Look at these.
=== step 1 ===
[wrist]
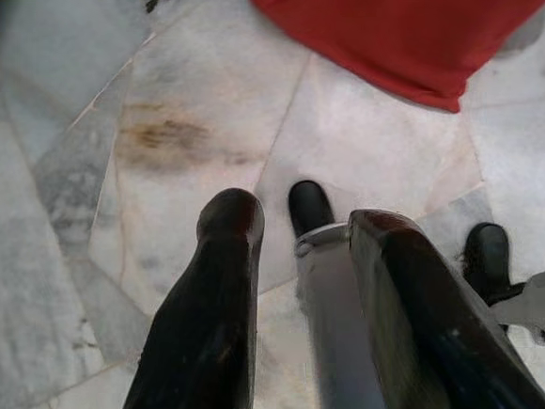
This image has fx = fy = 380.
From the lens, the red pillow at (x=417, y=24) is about 46.8 cm away.
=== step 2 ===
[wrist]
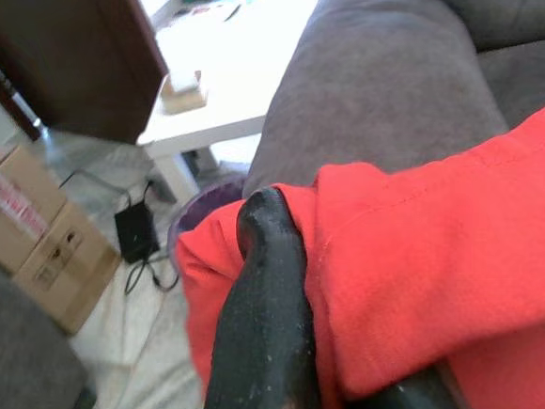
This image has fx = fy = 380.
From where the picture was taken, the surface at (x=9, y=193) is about 79.0 cm away.
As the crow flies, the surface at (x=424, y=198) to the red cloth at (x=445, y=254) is 1.3 cm.
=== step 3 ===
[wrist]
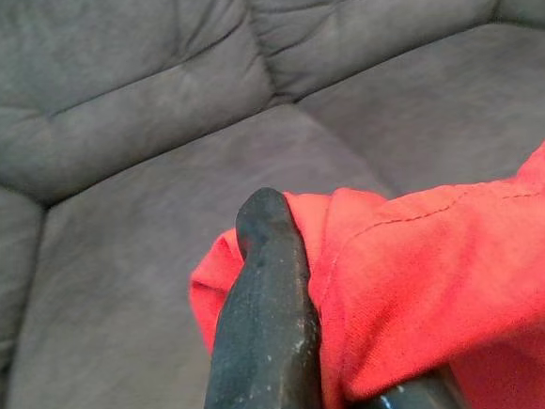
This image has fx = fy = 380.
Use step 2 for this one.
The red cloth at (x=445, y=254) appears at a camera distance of 5.7 cm.
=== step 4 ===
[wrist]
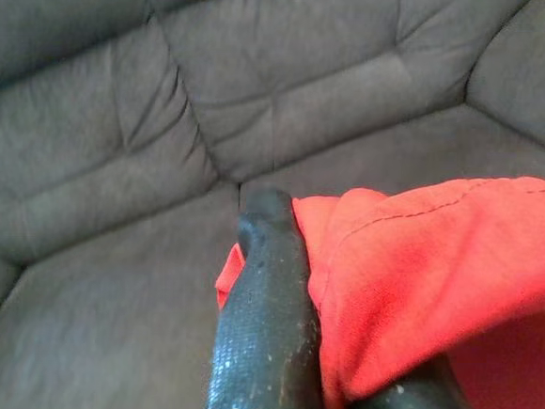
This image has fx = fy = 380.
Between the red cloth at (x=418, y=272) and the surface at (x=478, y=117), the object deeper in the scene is the surface at (x=478, y=117).
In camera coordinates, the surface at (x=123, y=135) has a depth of 68.2 cm.
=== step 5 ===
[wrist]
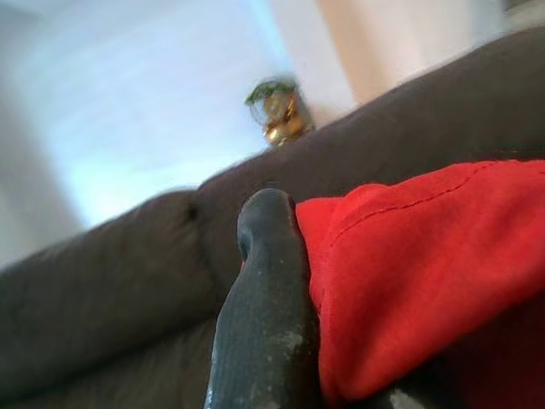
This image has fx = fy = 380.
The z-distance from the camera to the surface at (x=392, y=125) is 50.2 cm.
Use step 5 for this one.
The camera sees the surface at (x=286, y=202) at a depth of 9.2 cm.
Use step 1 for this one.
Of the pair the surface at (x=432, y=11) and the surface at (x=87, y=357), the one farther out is the surface at (x=87, y=357).
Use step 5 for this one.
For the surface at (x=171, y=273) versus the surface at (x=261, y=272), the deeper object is the surface at (x=171, y=273).
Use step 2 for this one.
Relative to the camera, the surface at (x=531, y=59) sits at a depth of 58.3 cm.
